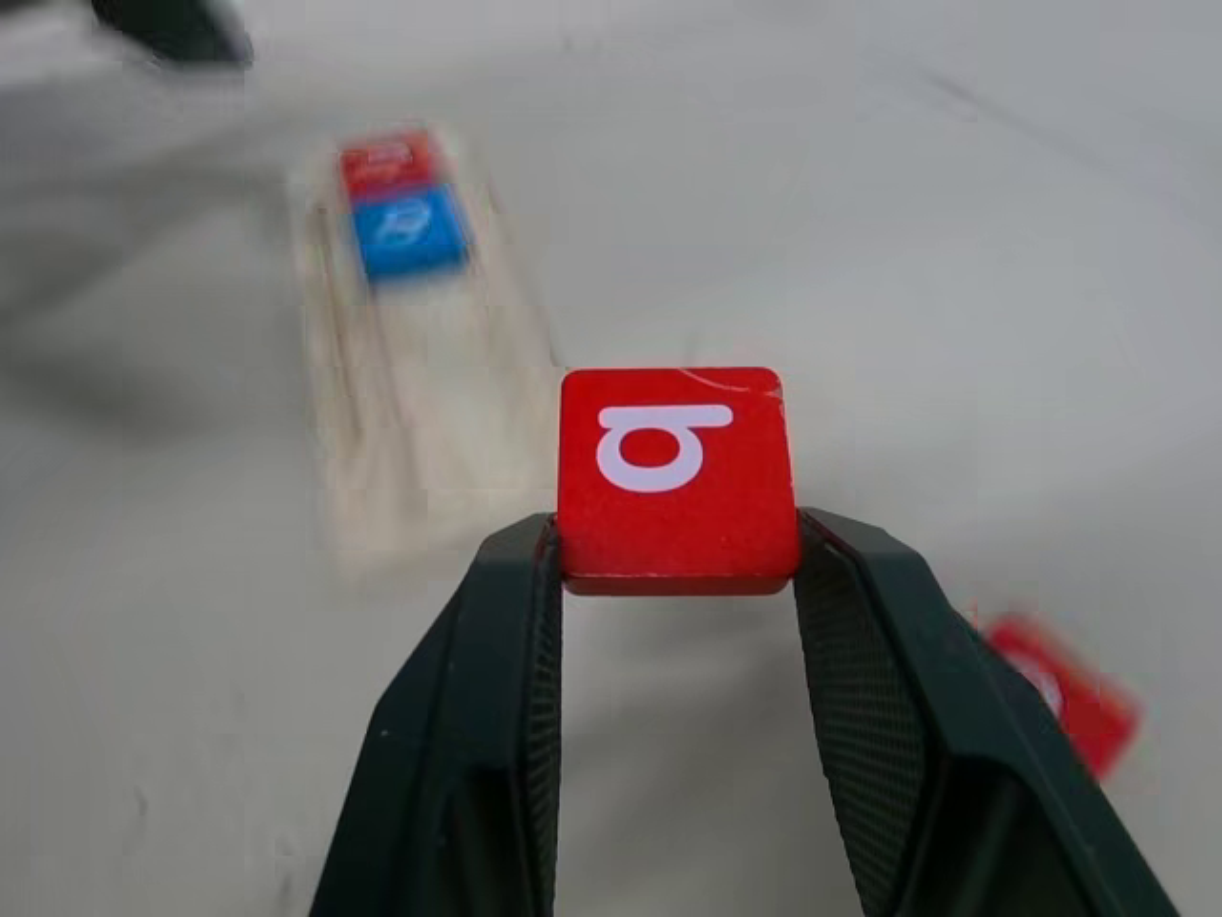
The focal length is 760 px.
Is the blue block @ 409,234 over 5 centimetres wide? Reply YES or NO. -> NO
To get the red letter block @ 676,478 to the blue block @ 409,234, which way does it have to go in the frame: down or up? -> Up
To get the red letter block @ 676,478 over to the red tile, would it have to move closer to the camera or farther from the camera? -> Farther
